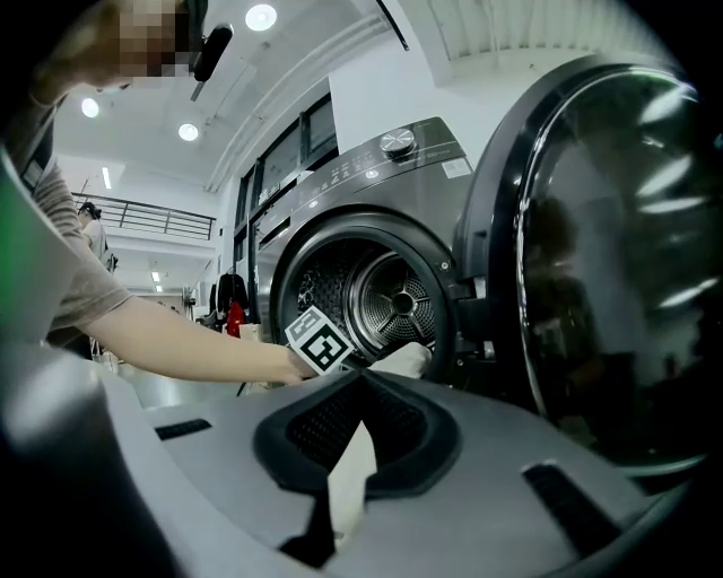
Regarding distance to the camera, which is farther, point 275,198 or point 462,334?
point 275,198

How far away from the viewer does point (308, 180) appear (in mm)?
367

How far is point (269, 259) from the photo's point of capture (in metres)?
0.44

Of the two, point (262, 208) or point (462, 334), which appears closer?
point (462, 334)

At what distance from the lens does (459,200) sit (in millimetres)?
215

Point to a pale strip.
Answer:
(348, 480)

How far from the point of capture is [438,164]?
22.6 centimetres

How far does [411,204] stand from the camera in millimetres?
247

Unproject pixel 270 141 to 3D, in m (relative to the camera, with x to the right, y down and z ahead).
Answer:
(-2.195, -3.563, 3.110)

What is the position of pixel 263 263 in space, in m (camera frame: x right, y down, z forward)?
(-0.283, -0.069, 0.458)

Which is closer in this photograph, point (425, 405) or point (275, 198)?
point (425, 405)

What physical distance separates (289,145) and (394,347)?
422.9 cm

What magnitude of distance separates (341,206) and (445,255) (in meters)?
0.21

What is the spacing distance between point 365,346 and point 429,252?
2.117 feet

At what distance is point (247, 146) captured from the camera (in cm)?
308.0

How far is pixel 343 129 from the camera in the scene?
1.48 meters

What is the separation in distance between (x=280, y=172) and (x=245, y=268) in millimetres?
2126

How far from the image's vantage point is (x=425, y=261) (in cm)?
25.2
